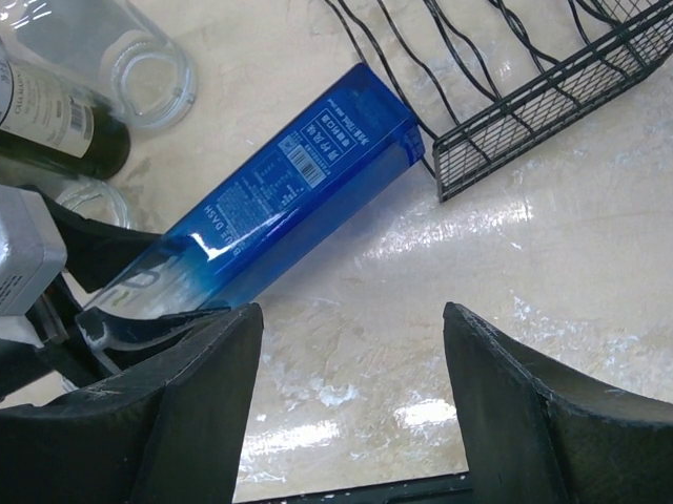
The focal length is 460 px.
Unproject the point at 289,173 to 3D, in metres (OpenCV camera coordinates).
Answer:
(-0.029, -0.049, 0.290)

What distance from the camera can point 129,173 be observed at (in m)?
0.464

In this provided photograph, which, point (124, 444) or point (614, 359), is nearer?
point (124, 444)

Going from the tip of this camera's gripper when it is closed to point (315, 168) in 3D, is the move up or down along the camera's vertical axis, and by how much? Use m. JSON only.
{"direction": "up", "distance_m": 0.080}

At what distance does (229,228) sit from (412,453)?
9.57 inches

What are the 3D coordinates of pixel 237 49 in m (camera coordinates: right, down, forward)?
(-0.096, -0.196, 0.447)

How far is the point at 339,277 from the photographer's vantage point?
0.406 metres

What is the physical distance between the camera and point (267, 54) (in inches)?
17.29

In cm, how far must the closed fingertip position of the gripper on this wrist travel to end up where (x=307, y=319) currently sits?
26.6

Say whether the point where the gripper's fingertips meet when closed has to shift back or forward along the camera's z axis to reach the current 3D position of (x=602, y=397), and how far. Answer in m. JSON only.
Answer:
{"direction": "back", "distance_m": 0.075}

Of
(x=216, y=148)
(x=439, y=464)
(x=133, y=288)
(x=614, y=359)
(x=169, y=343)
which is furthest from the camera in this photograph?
(x=216, y=148)

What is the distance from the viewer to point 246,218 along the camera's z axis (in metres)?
0.294

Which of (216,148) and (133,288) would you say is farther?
(216,148)

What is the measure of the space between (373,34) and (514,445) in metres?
0.407

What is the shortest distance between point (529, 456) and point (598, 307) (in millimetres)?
330

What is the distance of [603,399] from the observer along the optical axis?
0.072 m

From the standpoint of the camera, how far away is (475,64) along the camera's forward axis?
39.0 centimetres

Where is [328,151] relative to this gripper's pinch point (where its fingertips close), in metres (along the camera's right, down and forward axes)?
(-0.009, -0.091, 0.138)

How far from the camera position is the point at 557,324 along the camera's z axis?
36.1 centimetres

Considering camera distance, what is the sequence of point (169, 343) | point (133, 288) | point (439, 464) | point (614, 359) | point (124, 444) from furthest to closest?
point (439, 464), point (614, 359), point (133, 288), point (169, 343), point (124, 444)

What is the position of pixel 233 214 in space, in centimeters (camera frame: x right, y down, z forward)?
(-6.6, -2.4, 29.6)

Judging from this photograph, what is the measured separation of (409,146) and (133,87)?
0.262 meters

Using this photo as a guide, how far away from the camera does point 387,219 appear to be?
0.400 metres

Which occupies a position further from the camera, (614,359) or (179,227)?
(614,359)

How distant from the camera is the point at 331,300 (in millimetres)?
406

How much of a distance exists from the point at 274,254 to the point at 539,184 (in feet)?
0.749

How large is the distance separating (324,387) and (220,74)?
31.4cm
